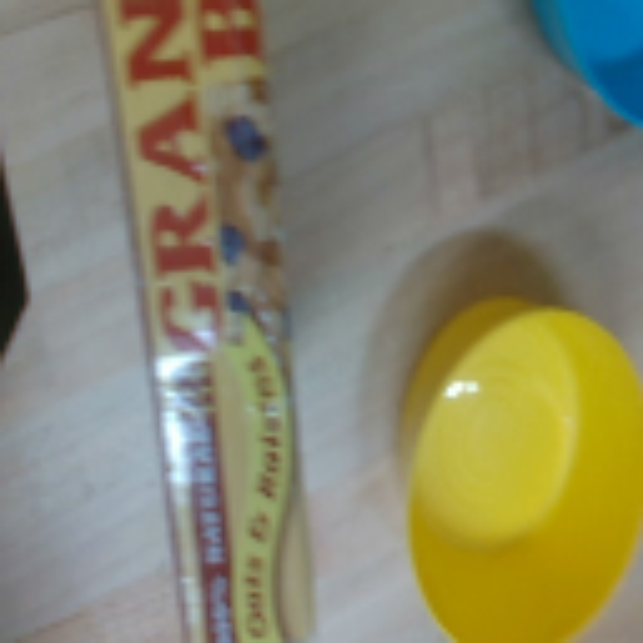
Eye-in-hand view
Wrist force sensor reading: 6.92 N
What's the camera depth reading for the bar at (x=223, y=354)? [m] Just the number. 0.155
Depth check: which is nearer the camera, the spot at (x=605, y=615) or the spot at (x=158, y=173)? spot at (x=158, y=173)
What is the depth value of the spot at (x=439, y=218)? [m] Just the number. 0.293
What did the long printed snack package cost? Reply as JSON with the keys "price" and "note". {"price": null, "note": "The photo can't show what the package cost."}
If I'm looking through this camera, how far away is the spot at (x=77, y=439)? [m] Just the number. 0.276
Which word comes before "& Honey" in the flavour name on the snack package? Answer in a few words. It's not honey; it reads "Oats & Raisins".
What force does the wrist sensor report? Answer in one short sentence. The wrist sensor reports a force of 6.92 N.
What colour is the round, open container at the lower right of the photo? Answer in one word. Yellow
